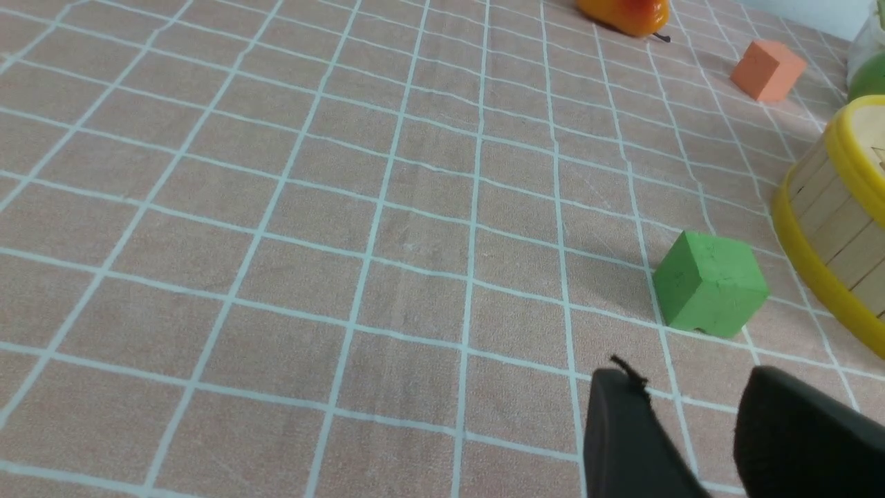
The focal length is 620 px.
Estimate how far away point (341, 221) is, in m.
0.28
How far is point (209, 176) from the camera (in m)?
0.28
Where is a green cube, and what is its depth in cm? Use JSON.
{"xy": [708, 284], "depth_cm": 26.6}
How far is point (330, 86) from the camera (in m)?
0.36
